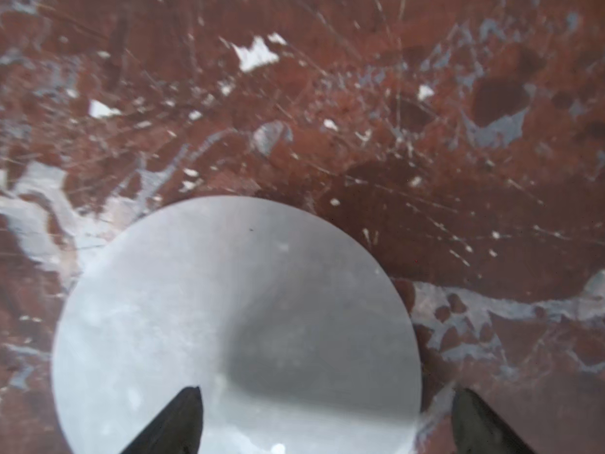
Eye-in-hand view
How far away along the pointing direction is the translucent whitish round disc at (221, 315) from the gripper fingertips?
2.0 cm
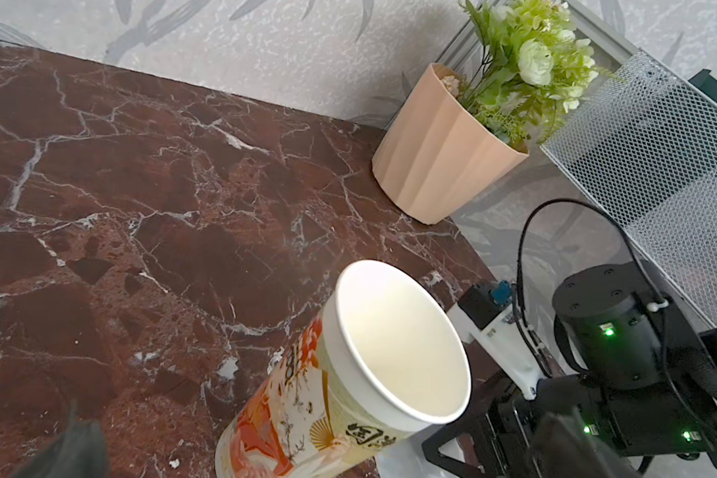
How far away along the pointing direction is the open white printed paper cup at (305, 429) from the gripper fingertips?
9.5 cm
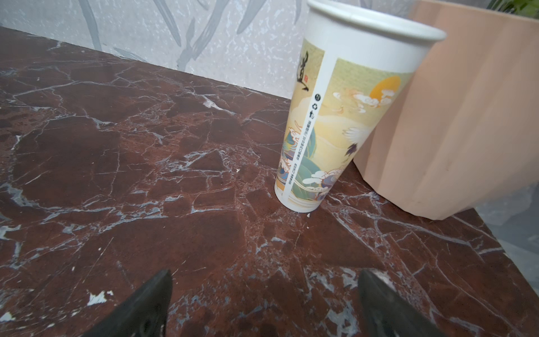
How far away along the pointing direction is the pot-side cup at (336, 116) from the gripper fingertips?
7.4 cm
